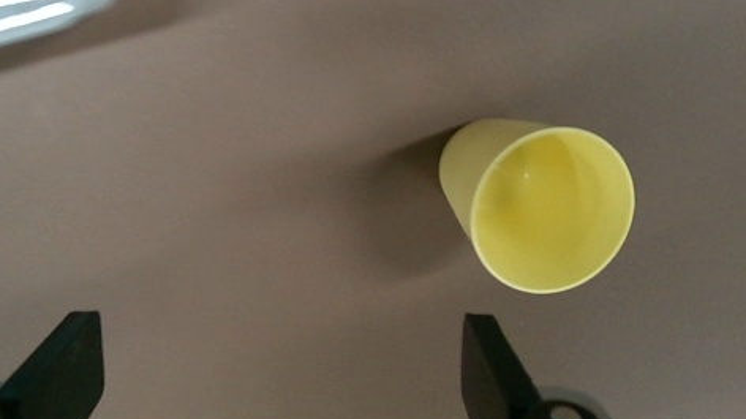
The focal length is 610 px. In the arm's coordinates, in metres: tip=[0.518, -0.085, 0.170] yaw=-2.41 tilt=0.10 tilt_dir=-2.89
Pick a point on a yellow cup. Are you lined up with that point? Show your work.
Yellow cup: pixel (542, 198)
Going straight down, the gripper lands at: (273, 189)
Error right in the picture ≈ 0.140 m
Error up in the picture ≈ -0.004 m
Picture right, in the arm's axes = (cos(yaw), sin(yaw)) = (cos(-2.41), sin(-2.41)) = (-0.744, -0.668)
Picture up, in the arm's axes = (-sin(yaw), cos(yaw)) = (0.668, -0.744)
Move = error right × picture right + error up × picture up = 0.140 × (-0.744, -0.668) + (-0.004) × (0.668, -0.744) = (-0.107, -0.091) m
New position = tip + move = (0.518, -0.085) + (-0.107, -0.091) = (0.411, -0.176) m
Length of the move = √((-0.107)² + (-0.091)²) = 0.140 m
Lined up (within 0.02 m)? 0.140 ≥ 0.02, so no
